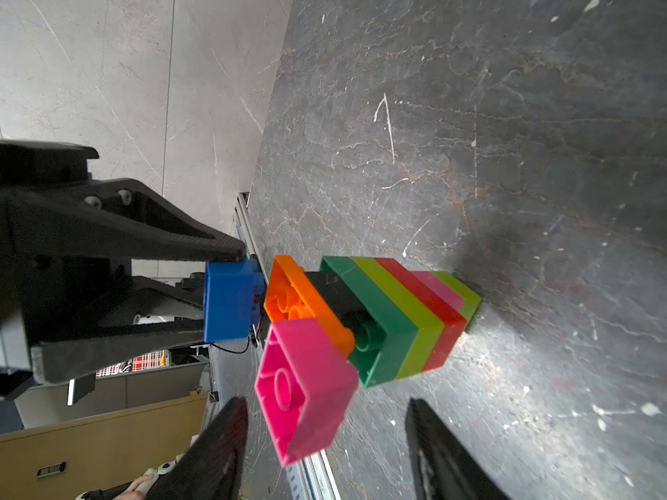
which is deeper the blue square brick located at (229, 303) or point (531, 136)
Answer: point (531, 136)
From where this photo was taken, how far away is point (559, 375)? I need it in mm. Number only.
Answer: 150
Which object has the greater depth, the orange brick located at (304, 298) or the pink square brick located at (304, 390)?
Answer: orange brick
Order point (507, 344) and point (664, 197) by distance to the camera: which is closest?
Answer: point (664, 197)
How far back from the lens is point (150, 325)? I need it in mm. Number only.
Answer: 129
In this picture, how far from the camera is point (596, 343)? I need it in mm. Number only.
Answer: 138
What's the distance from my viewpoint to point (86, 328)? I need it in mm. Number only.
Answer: 124
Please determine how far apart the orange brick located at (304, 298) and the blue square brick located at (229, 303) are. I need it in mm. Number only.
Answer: 34
